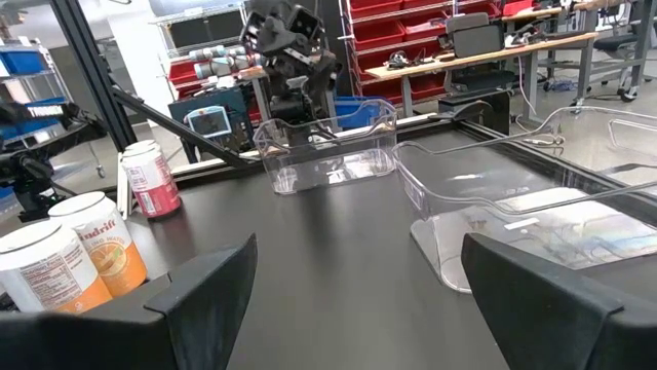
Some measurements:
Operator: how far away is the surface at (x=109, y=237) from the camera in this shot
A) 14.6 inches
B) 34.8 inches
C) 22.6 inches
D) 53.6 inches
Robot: A) 14.6 inches
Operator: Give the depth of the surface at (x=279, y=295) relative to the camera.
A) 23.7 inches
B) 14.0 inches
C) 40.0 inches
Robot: B) 14.0 inches
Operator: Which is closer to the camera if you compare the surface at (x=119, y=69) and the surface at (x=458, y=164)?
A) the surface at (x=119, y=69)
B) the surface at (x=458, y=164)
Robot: B) the surface at (x=458, y=164)
